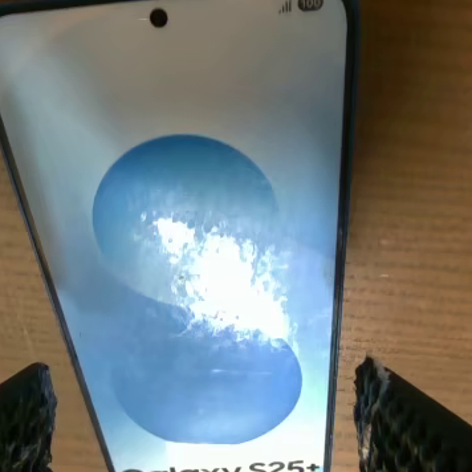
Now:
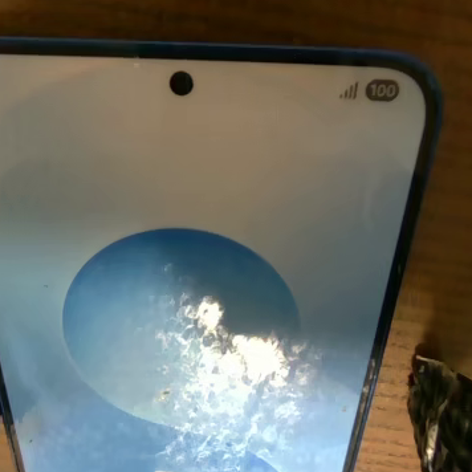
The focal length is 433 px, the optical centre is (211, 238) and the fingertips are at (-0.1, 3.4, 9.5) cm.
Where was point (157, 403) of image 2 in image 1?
[175, 288]
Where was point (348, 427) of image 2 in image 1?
[330, 291]
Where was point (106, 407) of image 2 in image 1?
[136, 297]
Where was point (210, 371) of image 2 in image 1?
[213, 254]
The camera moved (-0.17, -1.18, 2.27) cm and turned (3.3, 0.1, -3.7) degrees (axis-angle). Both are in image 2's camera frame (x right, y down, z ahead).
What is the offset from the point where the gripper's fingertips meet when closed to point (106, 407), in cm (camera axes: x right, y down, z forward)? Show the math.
Match in image 1: (136, 297)
Lens distortion: small
Without the rotation = (136, 297) rotated by (-3.3, -0.1, 3.7) degrees = (130, 318)
Shift in y = 318 - 407 = -89 px
Pixels from centre = 318 - 238 = 80 px
Depth = (focal length * move down - pixels from centre * move ahead) / shift = (433 * (-1.18) - 80 * 2.27) / (-89) = (-510.94 - 181.6) / (-89) = -692.54 / (-89) = 7.8 cm
Right of the camera = (x - centre x) * depth / focal length = (106 - 211) * 7.8 / 433 = -1.9 cm
Down from the camera = (y - centre y) * depth / focal length = (407 - 238) * 7.8 / 433 = 3.0 cm
From the fingertips = (right, down, depth) - fingertips = (-1.9, 3.0, 7.8) - (-0.1, 3.4, 9.5) = (-1.8, -0.4, -1.7) cm
Would the fingertips close on that exact spot? maybe
